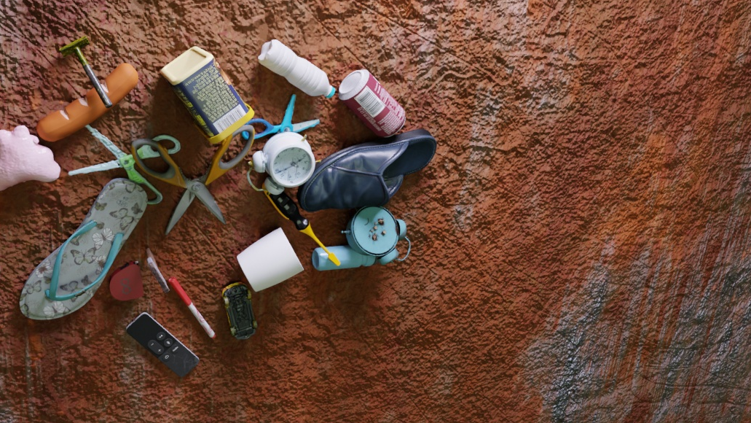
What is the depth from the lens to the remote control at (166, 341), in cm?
113.5
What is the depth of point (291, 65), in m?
1.027
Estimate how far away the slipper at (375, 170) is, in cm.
112.0
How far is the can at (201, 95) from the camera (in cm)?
96.2
